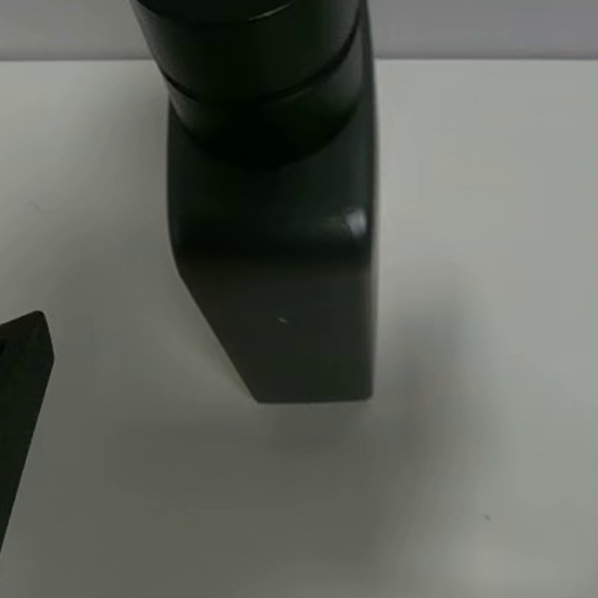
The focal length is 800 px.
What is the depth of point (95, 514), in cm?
24.2
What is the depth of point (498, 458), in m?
0.236
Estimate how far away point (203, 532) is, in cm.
23.7
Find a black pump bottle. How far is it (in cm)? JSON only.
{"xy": [277, 256], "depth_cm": 13.1}
